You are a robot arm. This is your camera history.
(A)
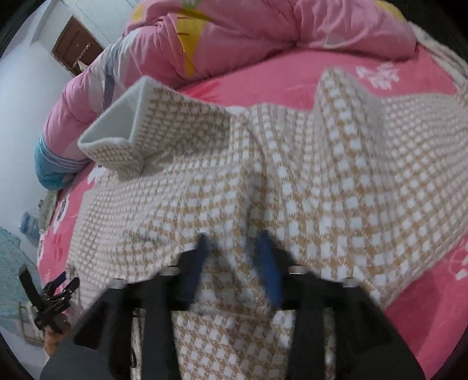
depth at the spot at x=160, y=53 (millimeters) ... 281
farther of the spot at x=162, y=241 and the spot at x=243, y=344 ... spot at x=162, y=241
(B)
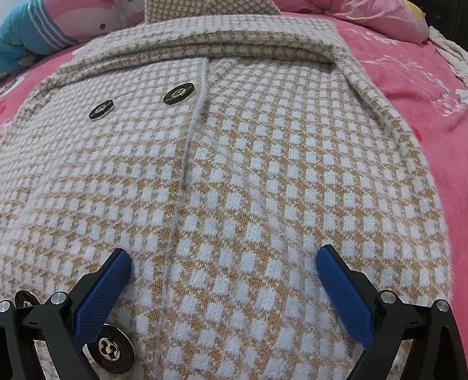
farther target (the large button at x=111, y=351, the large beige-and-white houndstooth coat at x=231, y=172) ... large beige-and-white houndstooth coat
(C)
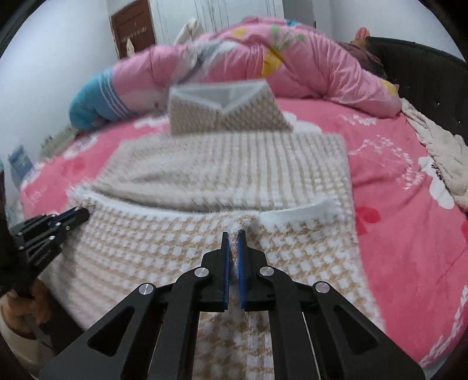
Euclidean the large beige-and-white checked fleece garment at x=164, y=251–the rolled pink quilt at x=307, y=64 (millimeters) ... 647
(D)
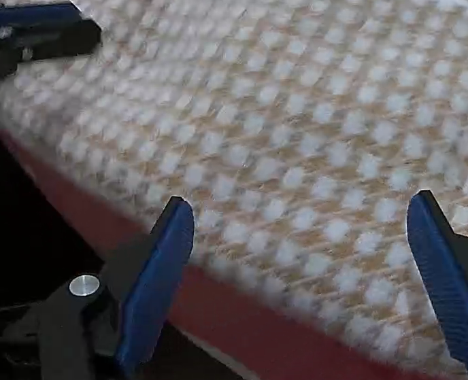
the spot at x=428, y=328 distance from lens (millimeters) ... 128
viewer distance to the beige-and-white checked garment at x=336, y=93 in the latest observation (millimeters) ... 160
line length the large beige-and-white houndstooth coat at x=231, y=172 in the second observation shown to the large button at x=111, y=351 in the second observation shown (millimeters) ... 112
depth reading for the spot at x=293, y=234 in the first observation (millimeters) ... 112
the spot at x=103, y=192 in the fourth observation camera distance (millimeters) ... 178
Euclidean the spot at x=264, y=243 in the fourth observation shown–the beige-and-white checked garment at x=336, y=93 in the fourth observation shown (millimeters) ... 65
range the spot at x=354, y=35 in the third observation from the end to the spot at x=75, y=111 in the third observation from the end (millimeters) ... 480
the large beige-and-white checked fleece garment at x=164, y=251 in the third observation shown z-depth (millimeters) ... 156
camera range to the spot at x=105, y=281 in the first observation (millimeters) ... 169
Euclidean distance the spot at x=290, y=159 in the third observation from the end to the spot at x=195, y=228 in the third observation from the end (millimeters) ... 71
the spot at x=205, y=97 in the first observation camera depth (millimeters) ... 301
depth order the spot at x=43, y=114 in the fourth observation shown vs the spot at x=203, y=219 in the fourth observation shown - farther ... spot at x=43, y=114 in the fourth observation shown
